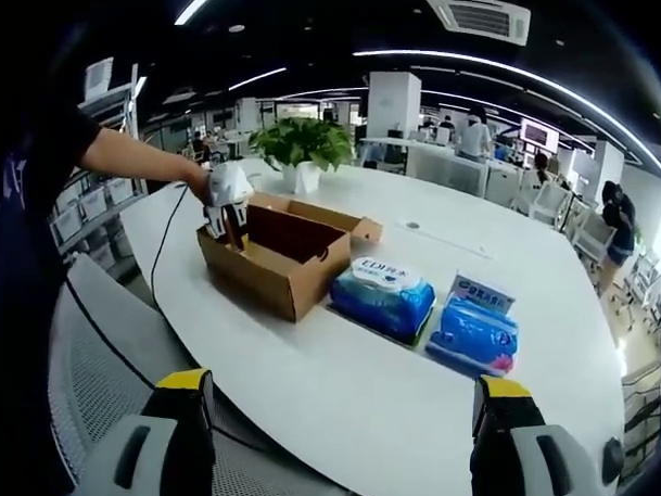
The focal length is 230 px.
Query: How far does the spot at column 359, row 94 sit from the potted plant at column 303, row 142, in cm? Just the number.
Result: 584.2
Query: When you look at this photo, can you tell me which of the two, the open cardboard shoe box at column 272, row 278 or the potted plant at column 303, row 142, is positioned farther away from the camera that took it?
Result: potted plant
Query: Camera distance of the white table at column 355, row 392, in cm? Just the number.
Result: 23.8
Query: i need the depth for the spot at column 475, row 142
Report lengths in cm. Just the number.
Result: 207.8
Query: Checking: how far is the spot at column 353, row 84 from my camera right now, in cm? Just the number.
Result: 490.7
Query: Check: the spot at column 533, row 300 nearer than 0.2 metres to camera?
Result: No.
